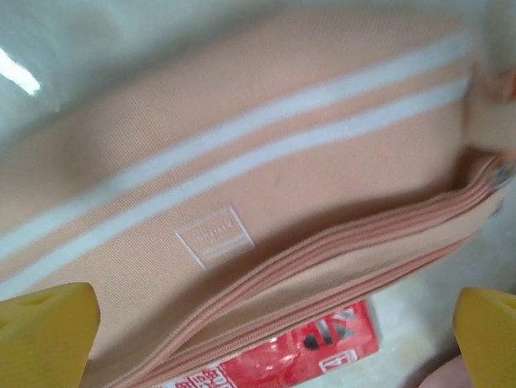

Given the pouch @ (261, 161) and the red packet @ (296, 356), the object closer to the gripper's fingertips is the pouch.
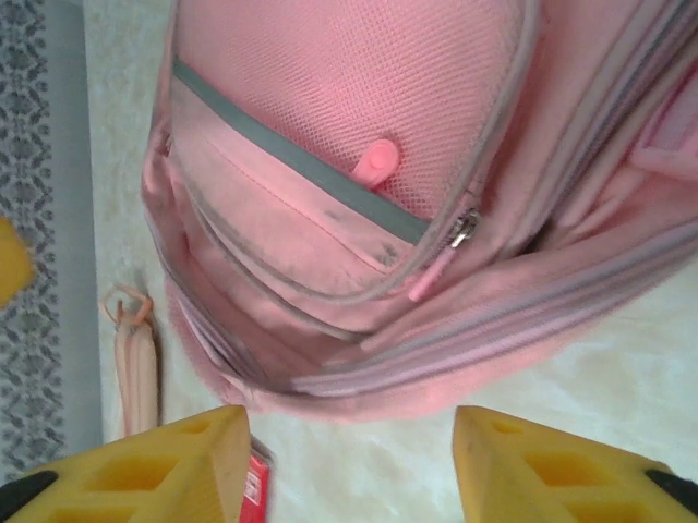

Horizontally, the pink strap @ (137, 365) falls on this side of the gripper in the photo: left
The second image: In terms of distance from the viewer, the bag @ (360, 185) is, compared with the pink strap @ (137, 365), closer.
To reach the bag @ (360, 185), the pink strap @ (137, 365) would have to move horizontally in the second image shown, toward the right.
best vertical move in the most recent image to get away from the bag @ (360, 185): down
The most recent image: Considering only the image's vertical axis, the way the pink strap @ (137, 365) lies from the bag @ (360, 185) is down.
